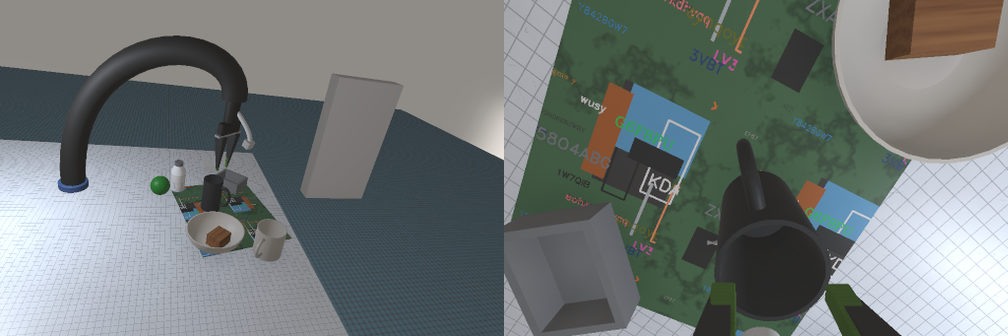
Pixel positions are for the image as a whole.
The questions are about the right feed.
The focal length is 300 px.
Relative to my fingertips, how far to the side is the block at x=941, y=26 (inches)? Looks like 4.5 inches to the right.
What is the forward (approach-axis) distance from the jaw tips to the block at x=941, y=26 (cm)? 11.3 centimetres more.
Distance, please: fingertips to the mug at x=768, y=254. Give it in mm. About 133 millimetres straight-line.
